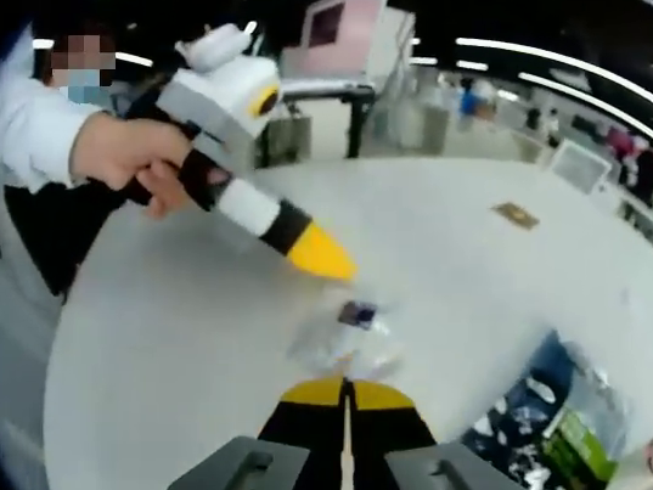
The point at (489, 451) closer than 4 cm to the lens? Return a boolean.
False
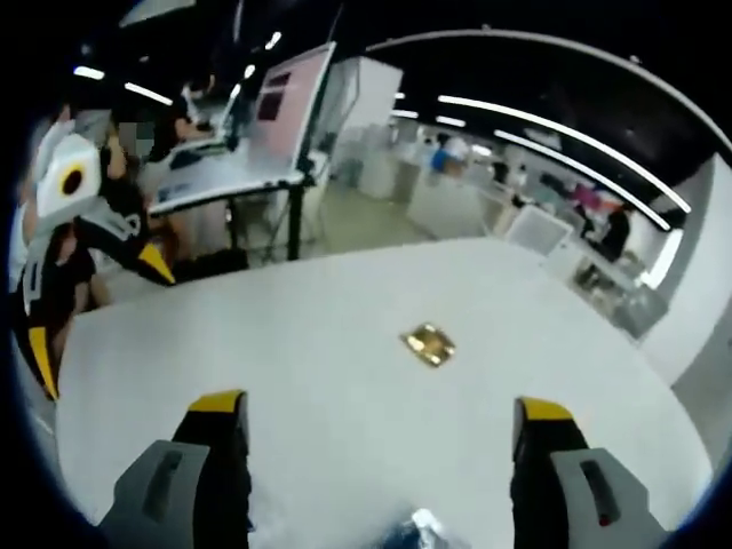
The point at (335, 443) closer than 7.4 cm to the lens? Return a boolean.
False
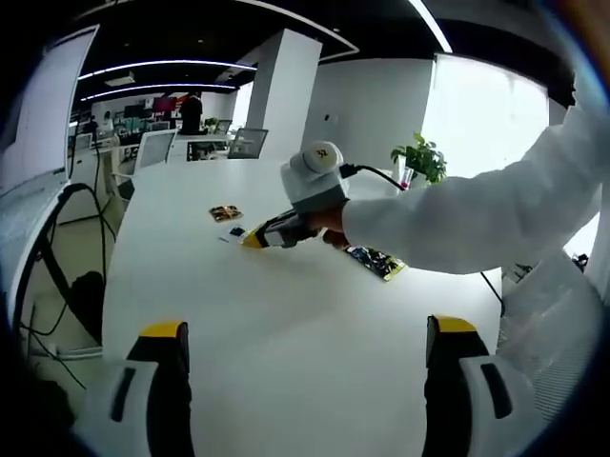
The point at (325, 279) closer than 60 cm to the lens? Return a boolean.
True
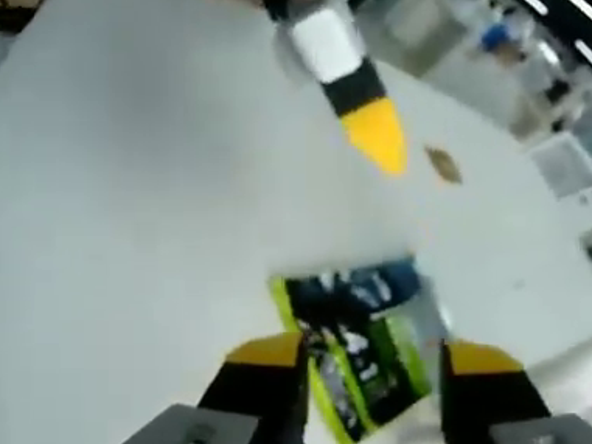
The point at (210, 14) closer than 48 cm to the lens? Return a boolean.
True
